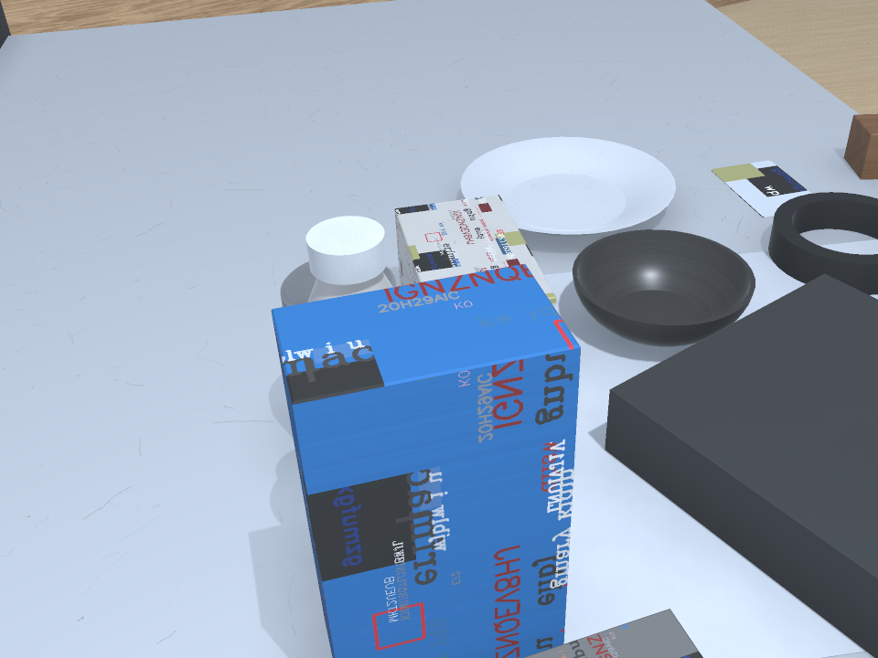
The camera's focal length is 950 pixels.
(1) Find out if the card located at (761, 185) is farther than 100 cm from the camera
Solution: no
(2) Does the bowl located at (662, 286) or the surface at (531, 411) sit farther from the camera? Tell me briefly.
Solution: That would be the bowl located at (662, 286).
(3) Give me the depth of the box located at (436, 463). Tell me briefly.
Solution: Close to 32.2 cm.
